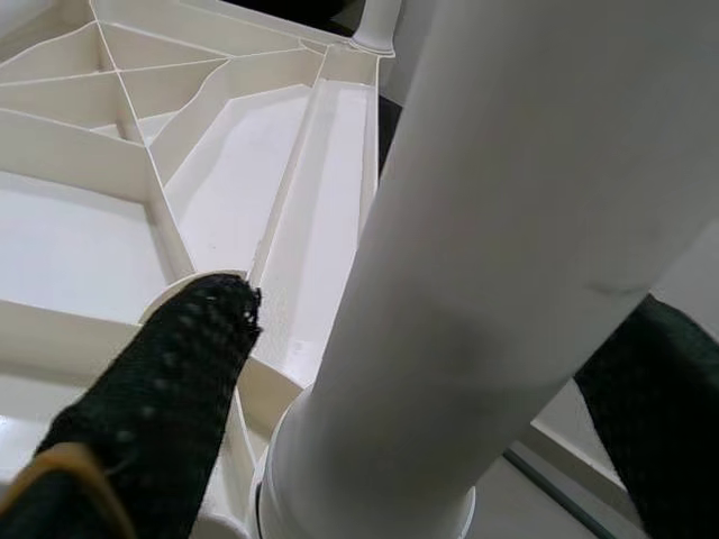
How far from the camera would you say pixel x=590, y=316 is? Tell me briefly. The range from the camera to pixel x=590, y=316 is 6.4 centimeters.
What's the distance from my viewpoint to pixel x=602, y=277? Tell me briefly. The z-distance from the camera to pixel x=602, y=277 is 5.8 centimeters.
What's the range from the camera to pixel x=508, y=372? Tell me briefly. Pixel x=508, y=372 is at a depth of 6.7 centimeters.
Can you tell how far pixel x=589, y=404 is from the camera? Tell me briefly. From the viewpoint of this photo, pixel x=589, y=404 is 7.9 centimeters away.
